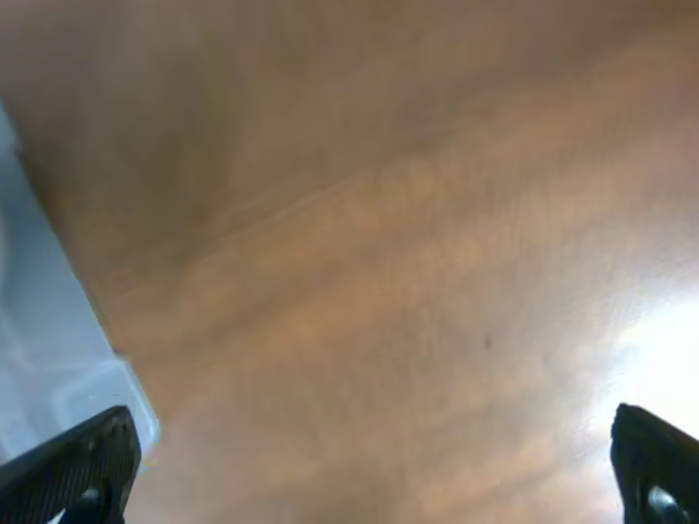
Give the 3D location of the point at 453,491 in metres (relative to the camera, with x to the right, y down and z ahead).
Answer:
(0.075, 0.164, 0.335)

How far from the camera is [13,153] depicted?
0.404m

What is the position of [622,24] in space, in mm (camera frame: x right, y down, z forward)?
(194, -169, 326)

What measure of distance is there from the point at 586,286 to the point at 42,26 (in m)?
0.484

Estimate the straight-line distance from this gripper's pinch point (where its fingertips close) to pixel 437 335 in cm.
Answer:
25.4

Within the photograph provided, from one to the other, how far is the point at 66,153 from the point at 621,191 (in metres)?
0.433

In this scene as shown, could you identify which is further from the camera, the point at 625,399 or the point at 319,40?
the point at 319,40

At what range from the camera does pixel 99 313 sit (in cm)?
38.5

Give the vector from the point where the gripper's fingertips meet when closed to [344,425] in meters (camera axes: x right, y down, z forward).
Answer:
(-0.006, 0.087, 0.255)

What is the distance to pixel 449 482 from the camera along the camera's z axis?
336mm

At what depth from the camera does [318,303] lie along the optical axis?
0.356 m

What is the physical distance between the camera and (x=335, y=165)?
35.7 cm

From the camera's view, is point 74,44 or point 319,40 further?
point 74,44

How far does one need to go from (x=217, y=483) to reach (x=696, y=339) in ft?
1.186

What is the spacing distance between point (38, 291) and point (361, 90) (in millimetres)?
309

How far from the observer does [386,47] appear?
35.4 cm

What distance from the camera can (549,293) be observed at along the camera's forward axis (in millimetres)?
329

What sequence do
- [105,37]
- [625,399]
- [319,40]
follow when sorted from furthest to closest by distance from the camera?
1. [105,37]
2. [319,40]
3. [625,399]

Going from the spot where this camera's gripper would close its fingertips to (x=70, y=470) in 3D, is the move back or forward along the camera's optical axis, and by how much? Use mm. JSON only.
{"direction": "back", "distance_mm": 17}

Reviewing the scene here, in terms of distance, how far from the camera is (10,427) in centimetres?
39.5

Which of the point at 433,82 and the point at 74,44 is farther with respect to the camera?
the point at 74,44

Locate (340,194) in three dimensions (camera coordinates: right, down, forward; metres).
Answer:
(-0.007, -0.051, 0.356)

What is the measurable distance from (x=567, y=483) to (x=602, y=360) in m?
0.090

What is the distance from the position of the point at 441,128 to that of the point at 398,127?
0.106 ft

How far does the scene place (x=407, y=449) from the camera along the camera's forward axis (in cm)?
34.2

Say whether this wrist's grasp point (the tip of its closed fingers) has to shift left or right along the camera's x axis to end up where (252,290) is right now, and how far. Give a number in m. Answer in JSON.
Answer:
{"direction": "left", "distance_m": 0.076}

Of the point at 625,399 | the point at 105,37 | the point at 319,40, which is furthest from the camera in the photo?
the point at 105,37
